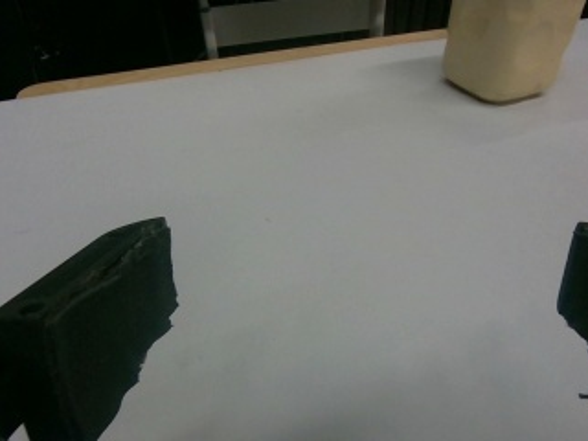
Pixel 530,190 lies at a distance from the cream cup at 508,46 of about 132 millimeters.
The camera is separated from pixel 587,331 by 82 millimeters.
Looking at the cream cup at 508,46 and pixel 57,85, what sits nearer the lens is the cream cup at 508,46.
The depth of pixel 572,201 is 232 millimeters.
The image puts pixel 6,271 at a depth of 214 millimeters.
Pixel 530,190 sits 242 millimeters from the camera.
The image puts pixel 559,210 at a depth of 225 millimeters.
